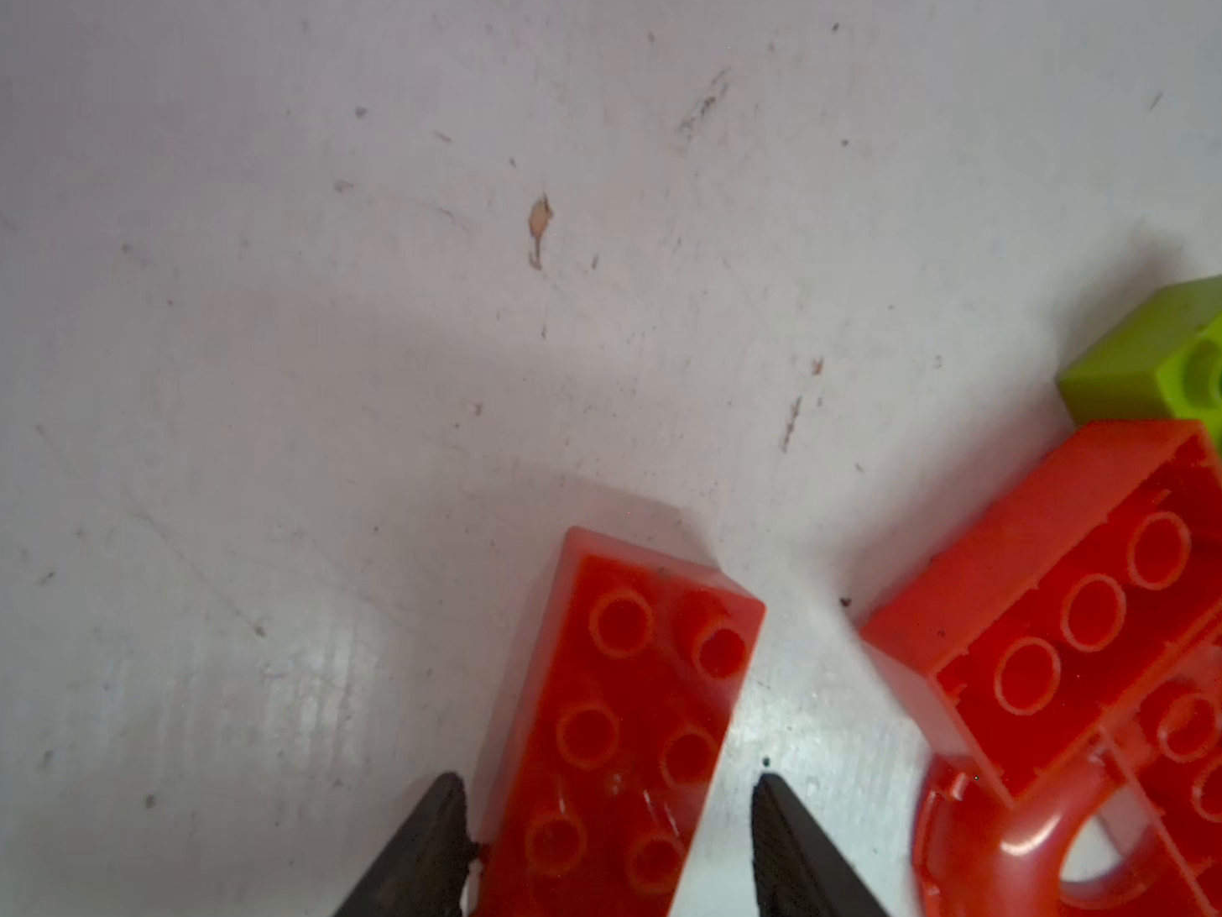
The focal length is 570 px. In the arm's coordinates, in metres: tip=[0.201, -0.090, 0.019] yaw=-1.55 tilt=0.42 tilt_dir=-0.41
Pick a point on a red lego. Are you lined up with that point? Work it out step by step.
Red lego: at (1031, 633)
Going straight down, the gripper lands at: (604, 815)
Gap right in the image ≈ 0.076 m
Gap up in the image ≈ 0.026 m
Image right, in the arm's axes = (cos(yaw), sin(yaw)) = (cos(-1.55), sin(-1.55)) = (0.021, -1.000)
Image up, in the arm's axes = (-sin(yaw), cos(yaw)) = (1.000, 0.021)
Move = gap right × image right + gap up × image up = 0.076 × (0.021, -1.000) + 0.026 × (1.000, 0.021) = (0.028, -0.075) m
New position = tip + move = (0.201, -0.090) + (0.028, -0.075) = (0.229, -0.165) m
Distance to move = √(0.028² + (-0.075)²) = 0.080 m
Lined up (within 0.02 m)? 0.080 ≥ 0.02, so no
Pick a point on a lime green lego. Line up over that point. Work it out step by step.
Lime green lego: at (1210, 357)
Going straight down, the gripper lands at: (604, 815)
Gap right in the image ≈ 0.107 m
Gap up in the image ≈ 0.072 m
Image right, in the arm's axes = (cos(yaw), sin(yaw)) = (cos(-1.55), sin(-1.55)) = (0.021, -1.000)
Image up, in the arm's axes = (-sin(yaw), cos(yaw)) = (1.000, 0.021)
Move = gap right × image right + gap up × image up = 0.107 × (0.021, -1.000) + 0.072 × (1.000, 0.021) = (0.074, -0.105) m
New position = tip + move = (0.201, -0.090) + (0.074, -0.105) = (0.275, -0.195) m
Distance to move = √(0.074² + (-0.105)²) = 0.128 m
Lined up to begin with (within 0.02 m)? 0.128 ≥ 0.02, so no
